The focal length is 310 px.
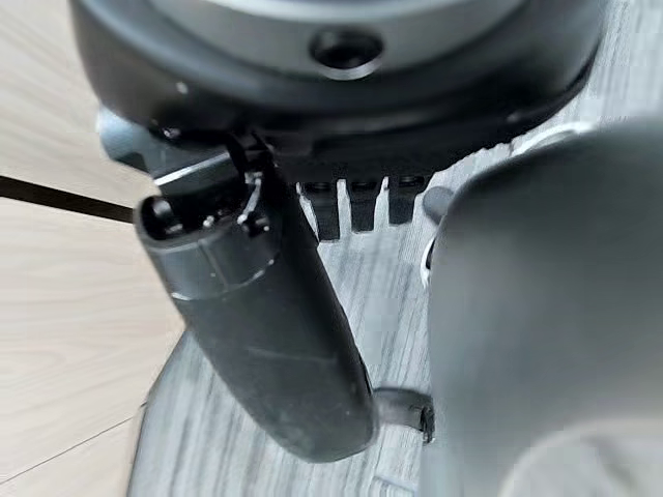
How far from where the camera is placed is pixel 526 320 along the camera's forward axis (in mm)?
62

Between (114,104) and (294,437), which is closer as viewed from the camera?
(114,104)

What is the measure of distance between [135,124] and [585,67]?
0.300ft

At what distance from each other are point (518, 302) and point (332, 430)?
0.071m

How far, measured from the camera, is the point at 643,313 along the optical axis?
6.2 centimetres

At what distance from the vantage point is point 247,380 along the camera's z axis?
0.071 metres

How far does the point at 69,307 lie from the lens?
0.471m

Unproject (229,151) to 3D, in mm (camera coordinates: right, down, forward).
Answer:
(-15, -16, 47)

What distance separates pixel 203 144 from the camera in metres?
0.047

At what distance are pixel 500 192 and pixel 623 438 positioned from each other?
53 mm

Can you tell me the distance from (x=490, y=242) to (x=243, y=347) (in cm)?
5.9

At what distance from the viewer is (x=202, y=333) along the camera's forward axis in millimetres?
63

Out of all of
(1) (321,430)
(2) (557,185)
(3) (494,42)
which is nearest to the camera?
(3) (494,42)

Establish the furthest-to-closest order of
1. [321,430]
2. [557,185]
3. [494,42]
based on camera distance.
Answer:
1. [321,430]
2. [557,185]
3. [494,42]

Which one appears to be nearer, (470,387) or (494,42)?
(494,42)

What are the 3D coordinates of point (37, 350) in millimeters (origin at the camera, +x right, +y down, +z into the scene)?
(-441, 137, 467)

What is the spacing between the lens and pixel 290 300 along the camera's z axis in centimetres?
6.0

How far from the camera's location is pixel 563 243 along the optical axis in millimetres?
60

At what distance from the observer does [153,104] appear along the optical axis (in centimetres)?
4.5

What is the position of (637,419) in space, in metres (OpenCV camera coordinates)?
(0.061, 0.032, 0.061)
